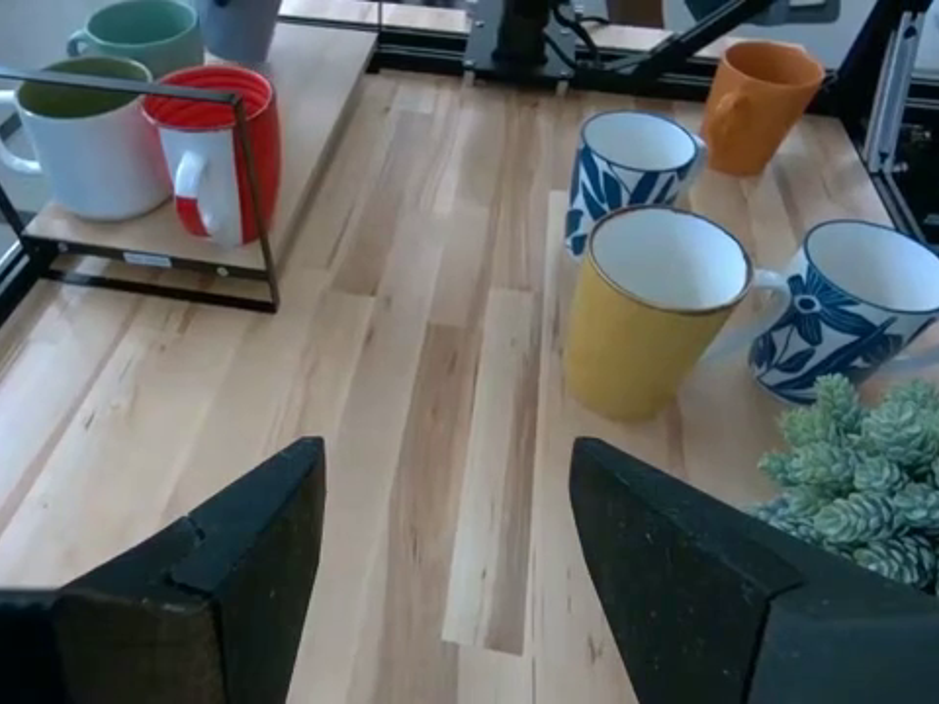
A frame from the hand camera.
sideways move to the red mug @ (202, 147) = left: 13.2 cm
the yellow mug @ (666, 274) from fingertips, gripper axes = right: 16.0 cm; down: 3.4 cm; forward: 30.4 cm
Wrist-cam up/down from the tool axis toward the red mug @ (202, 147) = up
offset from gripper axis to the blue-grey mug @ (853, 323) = right: 25.9 cm; down: 5.3 cm
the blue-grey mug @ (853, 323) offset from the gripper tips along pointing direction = 26.2 cm
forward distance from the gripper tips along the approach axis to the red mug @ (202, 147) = 31.2 cm
